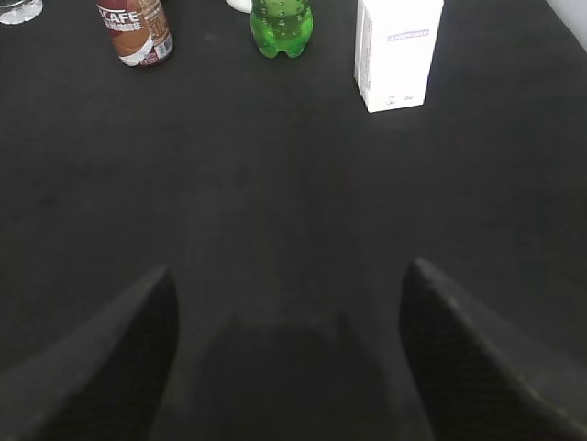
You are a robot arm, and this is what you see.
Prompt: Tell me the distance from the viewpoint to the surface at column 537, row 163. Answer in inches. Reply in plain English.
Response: Seen from the camera, the surface at column 537, row 163 lies at a depth of 13.4 inches.

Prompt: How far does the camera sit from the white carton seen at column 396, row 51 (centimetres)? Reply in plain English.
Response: The distance between the lens and the white carton seen at column 396, row 51 is 34.0 centimetres.

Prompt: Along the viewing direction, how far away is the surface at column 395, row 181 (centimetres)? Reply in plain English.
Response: The surface at column 395, row 181 sits 33.8 centimetres from the camera.

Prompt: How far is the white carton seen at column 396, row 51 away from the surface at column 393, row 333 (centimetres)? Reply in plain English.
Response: The estimated distance from the surface at column 393, row 333 to the white carton seen at column 396, row 51 is 20.4 centimetres.

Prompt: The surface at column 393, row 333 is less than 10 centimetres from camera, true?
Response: no

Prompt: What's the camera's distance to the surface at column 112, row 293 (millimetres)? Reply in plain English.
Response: Along the camera's viewing axis, the surface at column 112, row 293 is 298 millimetres out.

